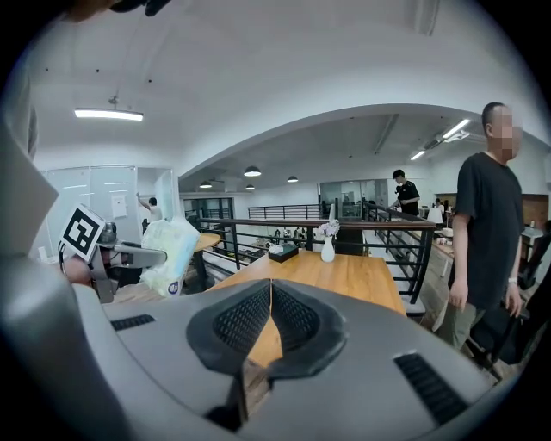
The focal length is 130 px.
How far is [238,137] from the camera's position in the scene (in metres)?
1.721

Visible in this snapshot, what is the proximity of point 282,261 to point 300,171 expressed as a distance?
6.909m

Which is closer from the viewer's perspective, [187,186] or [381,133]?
[381,133]

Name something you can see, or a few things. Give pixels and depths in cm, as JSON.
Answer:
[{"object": "packet", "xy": [170, 253], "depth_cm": 20.2}]

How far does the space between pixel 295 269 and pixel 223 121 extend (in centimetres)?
249.8

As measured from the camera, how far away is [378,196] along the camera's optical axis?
19.837 feet

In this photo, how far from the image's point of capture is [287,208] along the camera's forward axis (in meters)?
7.897

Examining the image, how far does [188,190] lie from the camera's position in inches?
216.93

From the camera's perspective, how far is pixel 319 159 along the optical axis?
636.8 centimetres

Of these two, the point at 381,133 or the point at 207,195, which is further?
the point at 207,195

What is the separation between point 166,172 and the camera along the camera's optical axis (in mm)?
2903

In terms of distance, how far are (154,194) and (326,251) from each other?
4905 mm

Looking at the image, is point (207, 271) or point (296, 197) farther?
point (296, 197)

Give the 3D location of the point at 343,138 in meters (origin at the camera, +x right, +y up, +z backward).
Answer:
(2.635, 3.001, -4.138)

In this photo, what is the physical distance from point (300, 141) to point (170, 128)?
4311mm

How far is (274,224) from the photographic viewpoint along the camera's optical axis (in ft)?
5.514

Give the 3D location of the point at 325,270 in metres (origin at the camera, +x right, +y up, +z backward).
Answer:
(0.356, -0.366, -0.842)

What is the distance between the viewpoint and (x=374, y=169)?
5.405 metres
